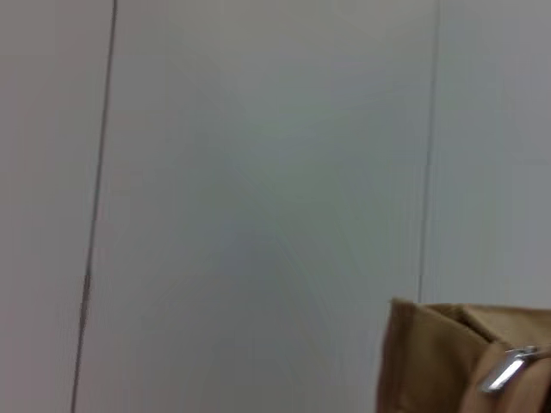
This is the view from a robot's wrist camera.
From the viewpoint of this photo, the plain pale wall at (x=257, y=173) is 50.1 cm away.
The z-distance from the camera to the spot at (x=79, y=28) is 40.4 cm.
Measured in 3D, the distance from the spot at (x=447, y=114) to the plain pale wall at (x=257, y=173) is 25.7 cm.
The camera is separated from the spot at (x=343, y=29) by 53.7 cm.
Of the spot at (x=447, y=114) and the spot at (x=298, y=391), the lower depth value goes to the spot at (x=298, y=391).
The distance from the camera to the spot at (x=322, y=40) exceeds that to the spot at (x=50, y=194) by 12.9 cm.
